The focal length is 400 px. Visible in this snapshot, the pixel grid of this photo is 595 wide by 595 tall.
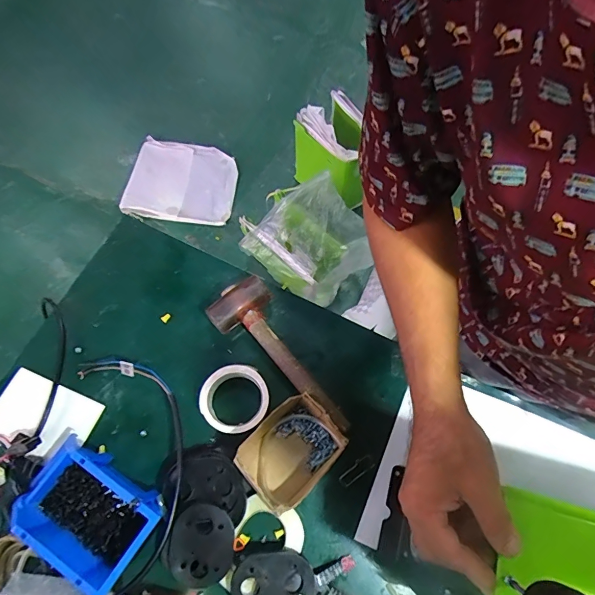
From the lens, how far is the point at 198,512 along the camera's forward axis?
1.708 feet

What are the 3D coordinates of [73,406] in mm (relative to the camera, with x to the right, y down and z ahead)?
(-326, 160, 589)

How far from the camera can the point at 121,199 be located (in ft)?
5.149

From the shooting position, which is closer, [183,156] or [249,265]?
[249,265]

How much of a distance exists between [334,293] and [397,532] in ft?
3.052

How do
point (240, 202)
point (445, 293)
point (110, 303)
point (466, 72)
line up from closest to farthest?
point (466, 72) < point (445, 293) < point (110, 303) < point (240, 202)

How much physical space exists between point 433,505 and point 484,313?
205mm

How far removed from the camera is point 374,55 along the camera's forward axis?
0.900ft

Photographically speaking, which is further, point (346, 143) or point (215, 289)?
point (346, 143)

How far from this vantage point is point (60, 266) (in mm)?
1395

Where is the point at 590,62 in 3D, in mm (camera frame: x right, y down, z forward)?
(114, -91, 159)

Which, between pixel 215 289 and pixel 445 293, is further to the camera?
pixel 215 289

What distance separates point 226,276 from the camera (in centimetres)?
68.4

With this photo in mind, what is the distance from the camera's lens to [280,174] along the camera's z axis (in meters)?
1.637

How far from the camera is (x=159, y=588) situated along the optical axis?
0.532 m

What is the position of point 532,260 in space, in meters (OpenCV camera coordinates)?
(0.151, -0.023, 0.257)

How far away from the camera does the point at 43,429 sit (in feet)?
1.870

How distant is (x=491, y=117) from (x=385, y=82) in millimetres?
93

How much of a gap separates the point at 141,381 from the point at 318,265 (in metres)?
0.667

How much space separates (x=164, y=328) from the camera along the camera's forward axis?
0.653 m

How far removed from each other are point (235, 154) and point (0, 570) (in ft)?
5.069

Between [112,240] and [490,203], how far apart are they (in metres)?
0.613

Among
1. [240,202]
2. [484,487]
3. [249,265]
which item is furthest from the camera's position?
[240,202]
